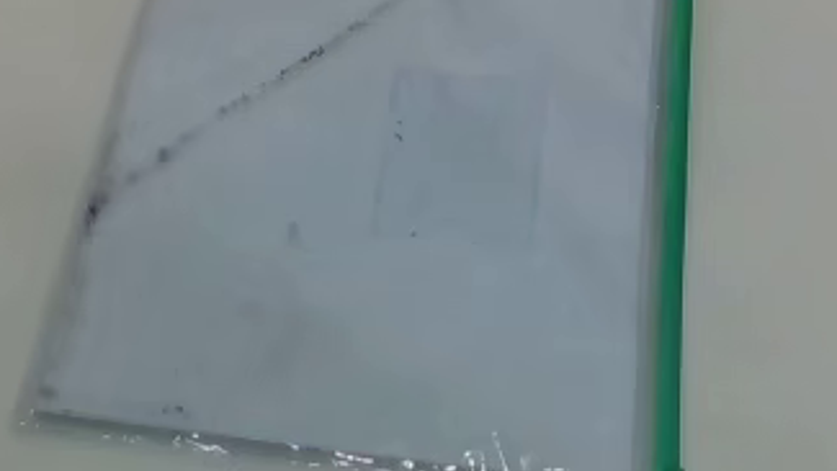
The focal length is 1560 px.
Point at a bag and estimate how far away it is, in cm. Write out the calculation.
Location: (366, 171)
Edges: (109, 117), (683, 199)
Apparent span = √((683 - 109)² + (199 - 117)²) = 580 px
True span ≈ 23.4 cm
Distance from the camera = focal length × true span / apparent span = 1560 × 23.4 / 580 = 62.9 cm
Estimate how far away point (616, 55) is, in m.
0.668
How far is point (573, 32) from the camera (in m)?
0.675
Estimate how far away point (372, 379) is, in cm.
57.5
